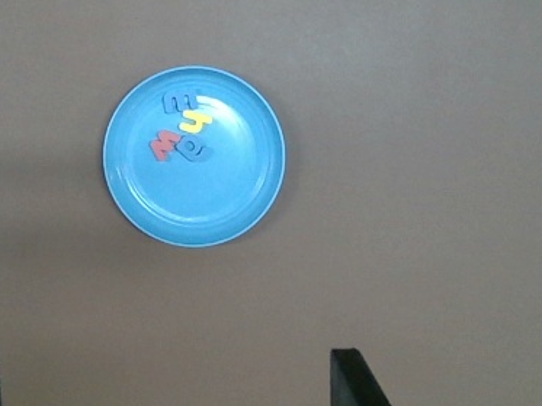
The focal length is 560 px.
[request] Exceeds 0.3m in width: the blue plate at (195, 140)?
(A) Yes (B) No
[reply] (B)
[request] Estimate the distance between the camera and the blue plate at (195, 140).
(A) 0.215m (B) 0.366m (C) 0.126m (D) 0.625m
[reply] (D)
